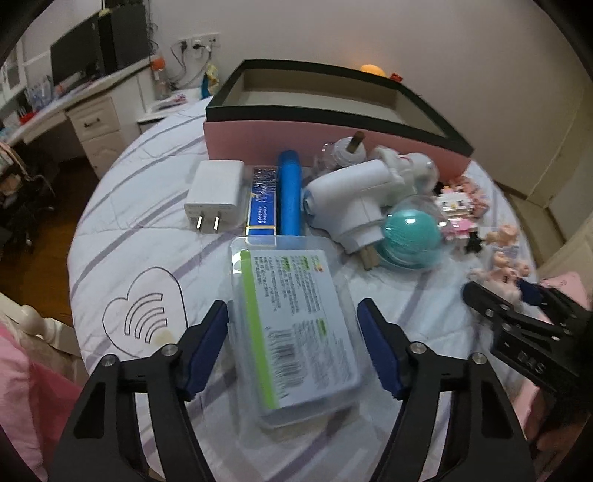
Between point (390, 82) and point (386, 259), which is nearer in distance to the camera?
point (386, 259)

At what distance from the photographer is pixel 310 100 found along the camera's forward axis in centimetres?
30.0

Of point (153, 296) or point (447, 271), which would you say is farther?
point (447, 271)

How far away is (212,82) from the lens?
90.4 centimetres

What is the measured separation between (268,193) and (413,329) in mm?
136

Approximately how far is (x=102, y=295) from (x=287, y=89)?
1.247 feet

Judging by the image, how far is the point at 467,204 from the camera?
0.508 feet

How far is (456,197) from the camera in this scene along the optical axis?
16.3 cm

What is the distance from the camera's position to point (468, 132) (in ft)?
4.006

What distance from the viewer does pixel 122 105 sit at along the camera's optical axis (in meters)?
0.666

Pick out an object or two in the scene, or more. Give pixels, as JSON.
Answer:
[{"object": "clear plastic case", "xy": [293, 326]}]

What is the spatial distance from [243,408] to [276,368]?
0.040 m

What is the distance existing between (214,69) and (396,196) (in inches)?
49.61

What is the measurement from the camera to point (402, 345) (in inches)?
2.92

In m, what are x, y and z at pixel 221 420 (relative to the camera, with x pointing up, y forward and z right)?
(-0.089, 0.086, -0.035)

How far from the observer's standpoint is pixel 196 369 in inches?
2.67

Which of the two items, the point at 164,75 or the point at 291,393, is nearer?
the point at 291,393

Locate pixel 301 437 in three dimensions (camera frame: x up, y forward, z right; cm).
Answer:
(-9.8, 8.5, 0.5)
